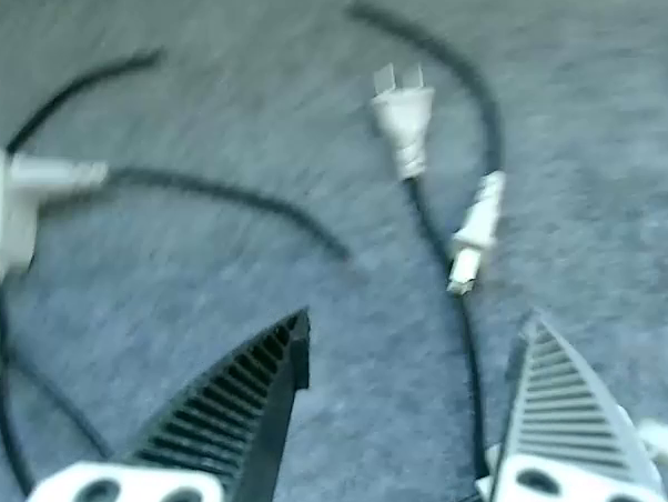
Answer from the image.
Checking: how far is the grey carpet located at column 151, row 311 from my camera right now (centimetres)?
22cm
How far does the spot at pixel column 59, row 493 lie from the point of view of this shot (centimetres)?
7cm
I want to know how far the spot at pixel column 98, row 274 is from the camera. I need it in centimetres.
23cm
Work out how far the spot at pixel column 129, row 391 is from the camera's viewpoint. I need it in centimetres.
21cm
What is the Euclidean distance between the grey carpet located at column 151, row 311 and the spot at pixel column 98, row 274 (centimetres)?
3cm
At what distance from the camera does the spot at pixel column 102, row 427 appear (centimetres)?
21cm
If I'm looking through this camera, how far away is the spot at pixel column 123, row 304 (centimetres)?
22cm
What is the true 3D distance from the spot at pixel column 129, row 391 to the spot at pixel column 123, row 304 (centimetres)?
4cm
